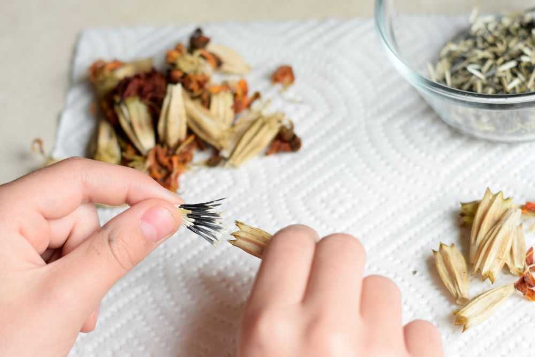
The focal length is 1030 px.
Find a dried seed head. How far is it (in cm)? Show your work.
Pixel: (115, 73)
Edges: (89, 80), (152, 61)
Size in pixels = √((152 - 89)² + (80 - 61)²) = 66 px
True size ≈ 2.7 cm
Depth = focal length × true size / size in pixels = 1030 × 2.7 / 66 = 42.1 cm
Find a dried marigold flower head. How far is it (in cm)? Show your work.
Pixel: (138, 89)
Edges: (101, 107), (166, 82)
Size in pixels = √((166 - 101)² + (107 - 82)²) = 70 px
True size ≈ 2.7 cm
Depth = focal length × true size / size in pixels = 1030 × 2.7 / 70 = 39.7 cm
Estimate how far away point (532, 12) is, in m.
0.410
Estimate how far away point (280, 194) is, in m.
0.384
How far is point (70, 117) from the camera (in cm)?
42.2
